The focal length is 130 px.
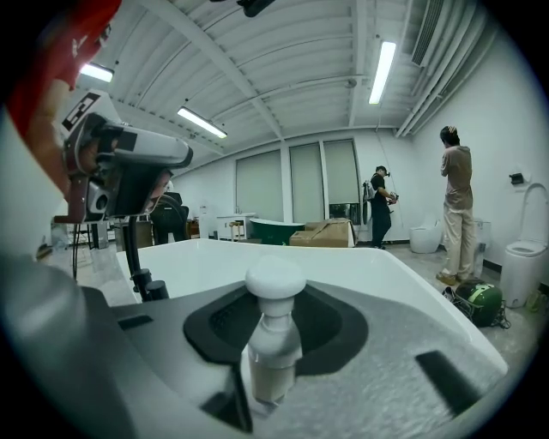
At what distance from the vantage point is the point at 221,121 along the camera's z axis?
248.4 cm

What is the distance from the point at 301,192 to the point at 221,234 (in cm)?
249.4

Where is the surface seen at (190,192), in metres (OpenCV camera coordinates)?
(-3.417, -0.933, 4.626)

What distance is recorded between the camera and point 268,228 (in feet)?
9.281

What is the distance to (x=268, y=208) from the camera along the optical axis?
3.572 m

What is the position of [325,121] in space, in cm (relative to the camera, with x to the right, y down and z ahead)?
(120.5, -230.0, 263.5)

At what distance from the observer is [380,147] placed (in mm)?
2443

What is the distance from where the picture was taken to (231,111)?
86.38 inches

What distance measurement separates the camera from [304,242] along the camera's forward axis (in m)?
1.626

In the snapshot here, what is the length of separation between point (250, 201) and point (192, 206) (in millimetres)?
2612

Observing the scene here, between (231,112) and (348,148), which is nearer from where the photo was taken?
(231,112)

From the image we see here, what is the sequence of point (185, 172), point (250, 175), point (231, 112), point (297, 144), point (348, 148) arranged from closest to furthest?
point (231, 112) < point (348, 148) < point (297, 144) < point (250, 175) < point (185, 172)

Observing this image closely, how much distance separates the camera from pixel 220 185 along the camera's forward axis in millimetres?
4057

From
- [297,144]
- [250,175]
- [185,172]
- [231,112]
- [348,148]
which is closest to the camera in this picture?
[231,112]

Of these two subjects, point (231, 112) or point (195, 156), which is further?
point (195, 156)

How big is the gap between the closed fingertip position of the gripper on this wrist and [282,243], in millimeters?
2619

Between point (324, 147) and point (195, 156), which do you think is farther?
point (195, 156)

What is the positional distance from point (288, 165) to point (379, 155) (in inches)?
91.34

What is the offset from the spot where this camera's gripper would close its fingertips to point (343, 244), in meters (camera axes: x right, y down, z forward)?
(0.811, 0.294, 1.317)

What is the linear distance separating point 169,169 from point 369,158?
12.064ft

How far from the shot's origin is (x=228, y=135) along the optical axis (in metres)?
3.072

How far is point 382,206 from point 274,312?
280.1 centimetres

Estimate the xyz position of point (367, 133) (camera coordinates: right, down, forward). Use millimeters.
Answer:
(2318, -2088, 2550)

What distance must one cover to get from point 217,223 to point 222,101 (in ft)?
9.850

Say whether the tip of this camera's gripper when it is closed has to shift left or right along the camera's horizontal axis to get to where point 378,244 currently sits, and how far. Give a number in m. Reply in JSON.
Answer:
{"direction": "right", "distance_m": 2.088}

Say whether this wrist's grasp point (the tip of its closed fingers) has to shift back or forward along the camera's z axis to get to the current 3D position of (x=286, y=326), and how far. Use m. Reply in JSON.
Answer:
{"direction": "back", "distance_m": 0.023}

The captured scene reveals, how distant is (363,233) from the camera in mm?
2685
